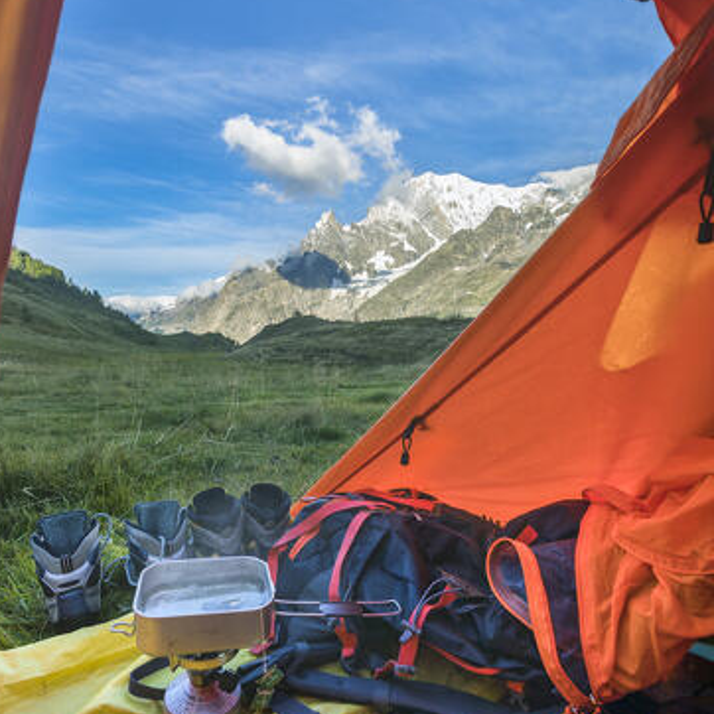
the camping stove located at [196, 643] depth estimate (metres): 0.733
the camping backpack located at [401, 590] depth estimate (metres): 0.994
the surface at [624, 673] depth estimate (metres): 0.782
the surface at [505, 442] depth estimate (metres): 1.195
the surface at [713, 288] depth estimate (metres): 0.955
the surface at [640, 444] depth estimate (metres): 1.096
